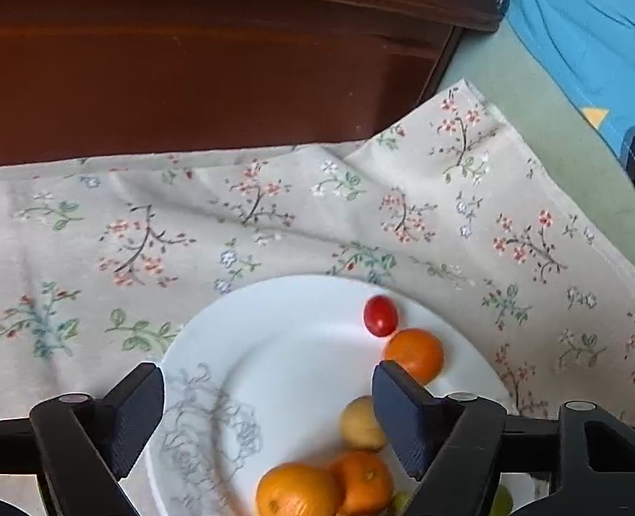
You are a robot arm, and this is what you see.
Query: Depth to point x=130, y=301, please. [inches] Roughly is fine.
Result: 11 inches.
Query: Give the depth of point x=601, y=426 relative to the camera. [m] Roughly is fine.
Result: 0.09 meters.
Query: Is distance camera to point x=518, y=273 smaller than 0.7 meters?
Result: Yes.
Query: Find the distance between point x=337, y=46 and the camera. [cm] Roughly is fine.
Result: 34 centimeters.
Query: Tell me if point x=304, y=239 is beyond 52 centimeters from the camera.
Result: No.
